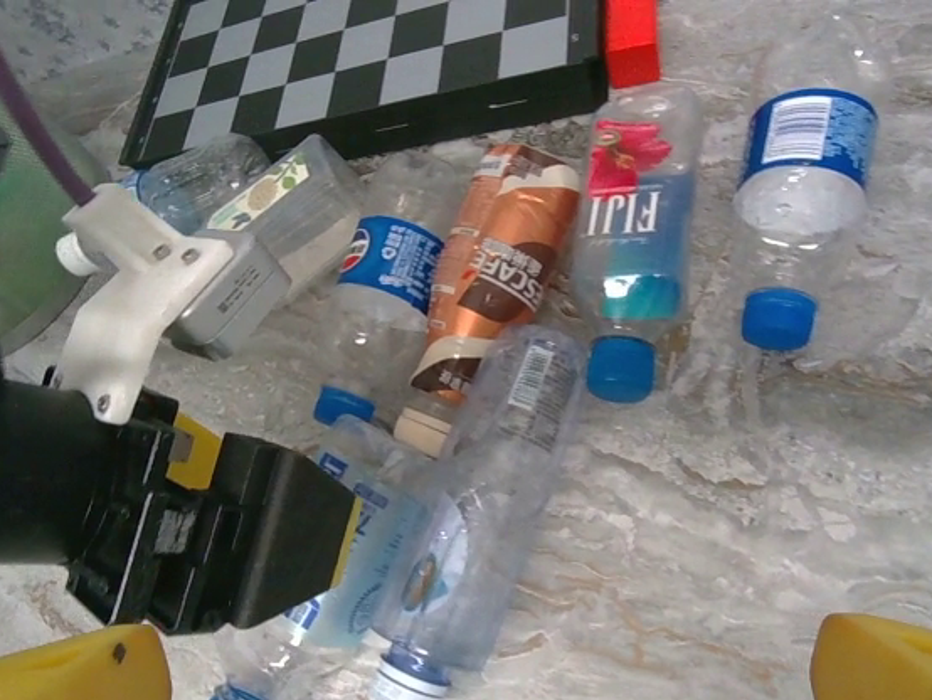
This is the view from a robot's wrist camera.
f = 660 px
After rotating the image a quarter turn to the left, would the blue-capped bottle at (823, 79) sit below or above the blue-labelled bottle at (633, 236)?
Above
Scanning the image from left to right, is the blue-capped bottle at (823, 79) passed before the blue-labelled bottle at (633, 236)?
No
